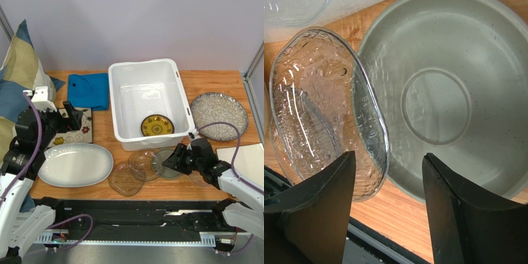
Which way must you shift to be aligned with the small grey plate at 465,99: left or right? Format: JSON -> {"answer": "right"}
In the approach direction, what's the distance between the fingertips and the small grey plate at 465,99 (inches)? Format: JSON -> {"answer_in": 1.3}
